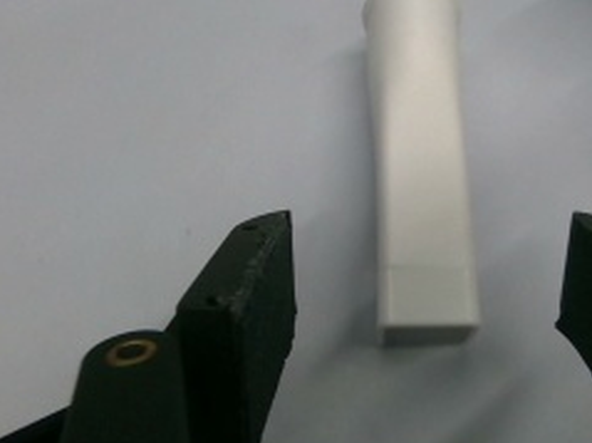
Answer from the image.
farther from lens, point (471,320) or point (187,251)	point (187,251)
point (182,117) depth from viewpoint	16.3 centimeters
measured depth of point (501,308)	12.2 centimeters
